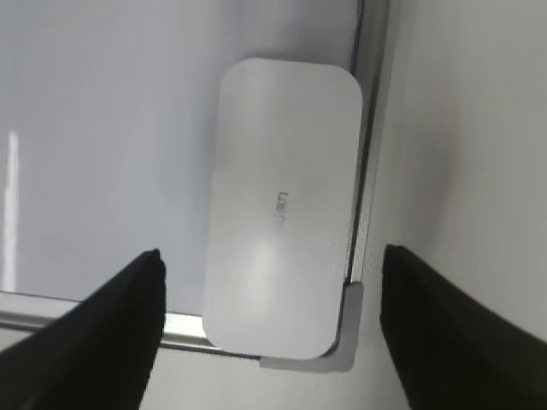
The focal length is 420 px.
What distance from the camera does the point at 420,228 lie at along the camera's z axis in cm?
21.8

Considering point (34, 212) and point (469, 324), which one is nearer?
point (469, 324)

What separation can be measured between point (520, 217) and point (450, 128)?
58 mm

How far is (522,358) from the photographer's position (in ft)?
0.23

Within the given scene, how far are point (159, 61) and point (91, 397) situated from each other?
170 mm

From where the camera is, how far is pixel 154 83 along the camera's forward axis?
21.0 cm

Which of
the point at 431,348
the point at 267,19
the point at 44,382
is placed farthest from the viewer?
the point at 267,19

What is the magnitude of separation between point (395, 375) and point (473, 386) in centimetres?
17.1

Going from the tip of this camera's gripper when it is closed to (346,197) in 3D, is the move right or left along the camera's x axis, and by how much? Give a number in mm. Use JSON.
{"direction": "right", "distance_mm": 33}

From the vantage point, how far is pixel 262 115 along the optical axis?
19.4cm

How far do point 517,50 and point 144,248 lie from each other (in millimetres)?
212

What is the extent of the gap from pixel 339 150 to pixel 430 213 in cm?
6.5

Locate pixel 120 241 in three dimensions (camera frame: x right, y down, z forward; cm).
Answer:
(-8.1, 2.7, 22.0)

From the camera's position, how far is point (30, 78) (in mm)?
212

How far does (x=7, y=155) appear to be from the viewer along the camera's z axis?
0.22 metres

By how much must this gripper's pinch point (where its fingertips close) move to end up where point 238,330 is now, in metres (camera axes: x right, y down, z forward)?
(-0.016, 0.041, 0.077)

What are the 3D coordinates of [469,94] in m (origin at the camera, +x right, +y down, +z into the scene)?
(0.097, -0.047, 0.211)

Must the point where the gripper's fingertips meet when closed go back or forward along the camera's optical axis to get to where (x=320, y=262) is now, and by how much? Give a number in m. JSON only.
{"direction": "forward", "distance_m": 0.072}

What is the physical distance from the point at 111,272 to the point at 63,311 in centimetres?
3.3

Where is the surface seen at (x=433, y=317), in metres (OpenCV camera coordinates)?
(0.033, 0.027, 0.089)

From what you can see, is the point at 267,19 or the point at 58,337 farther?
the point at 267,19

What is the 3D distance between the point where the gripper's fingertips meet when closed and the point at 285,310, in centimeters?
8.2

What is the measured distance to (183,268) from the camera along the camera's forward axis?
0.22 metres

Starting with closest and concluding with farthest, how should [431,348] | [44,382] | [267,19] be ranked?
1. [44,382]
2. [431,348]
3. [267,19]

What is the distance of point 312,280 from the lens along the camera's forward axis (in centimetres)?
19.3

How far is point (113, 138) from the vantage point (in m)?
0.21
